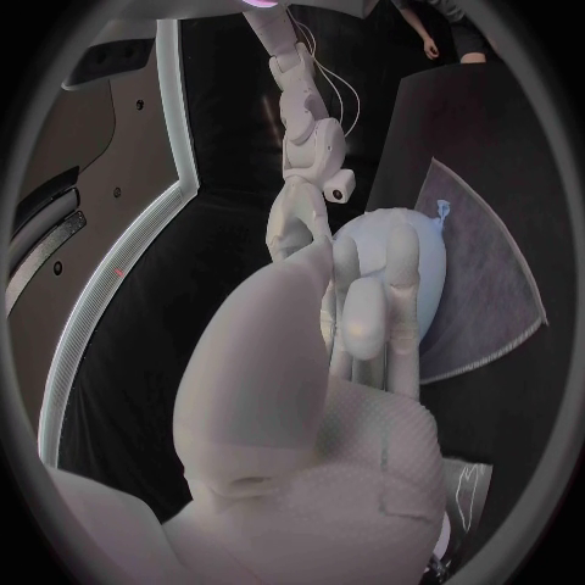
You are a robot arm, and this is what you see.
Estimate the camera's range to the surface at (174, 150). Answer in a sentence.
Answer: Measured from the camera, the surface at (174, 150) is 104 cm away.
If I'm looking through this camera, how far away is the mask-covered balloon located at (433, 262)? Answer in a sentence.
Answer: Seen from the camera, the mask-covered balloon located at (433, 262) lies at a depth of 13 cm.
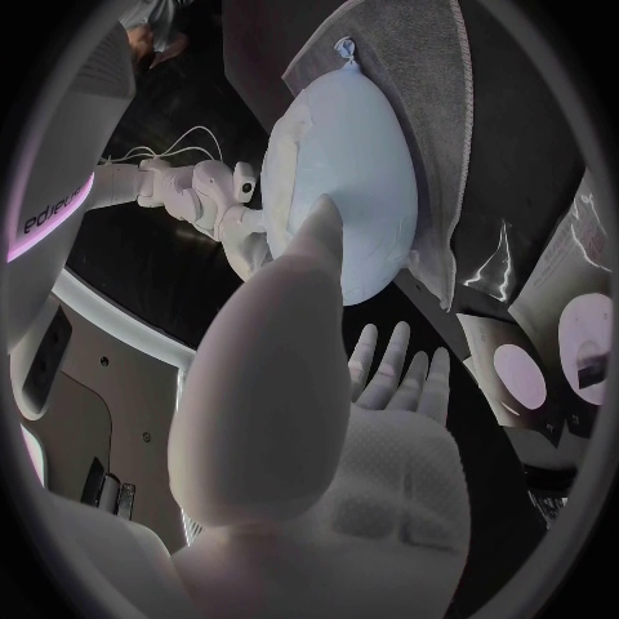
Estimate the camera's range to the surface at (182, 332). Answer in a sentence.
Answer: Measured from the camera, the surface at (182, 332) is 143 cm away.
If I'm looking through this camera, how far away is the surface at (404, 127)? Answer in a sentence.
Answer: Seen from the camera, the surface at (404, 127) lies at a depth of 11 cm.
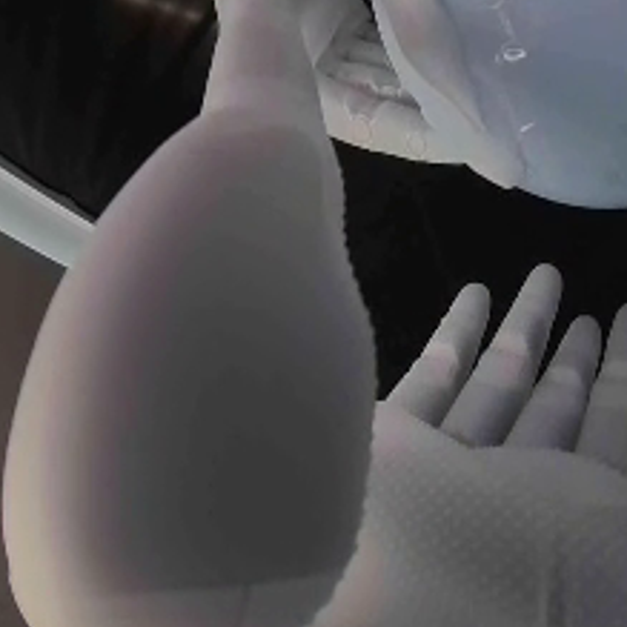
Estimate the camera's range to the surface at (84, 30). Answer in a sentence.
Answer: Measured from the camera, the surface at (84, 30) is 94 cm away.
If I'm looking through this camera, how far away is the surface at (158, 47)? Answer in a sentence.
Answer: Seen from the camera, the surface at (158, 47) lies at a depth of 103 cm.
